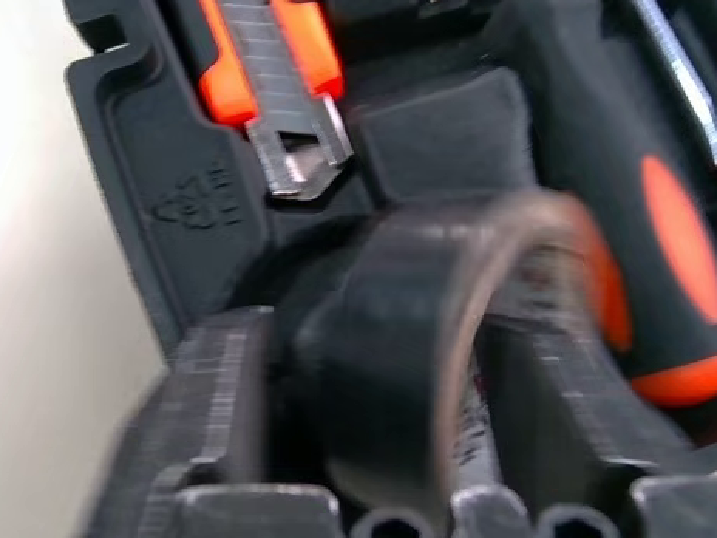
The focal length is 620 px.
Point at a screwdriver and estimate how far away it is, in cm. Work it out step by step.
Location: (251, 22)
Edges: (198, 83), (330, 41)
Size in the image = sqrt((330 - 198)^2 + (83 - 41)^2) = 139 px
True size: about 2.8 cm
Depth = focal length * true size / size in the image = 620 * 2.8 / 139 = 12.5 cm
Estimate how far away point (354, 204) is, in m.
0.120
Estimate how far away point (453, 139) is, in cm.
11.9
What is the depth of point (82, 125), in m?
0.113
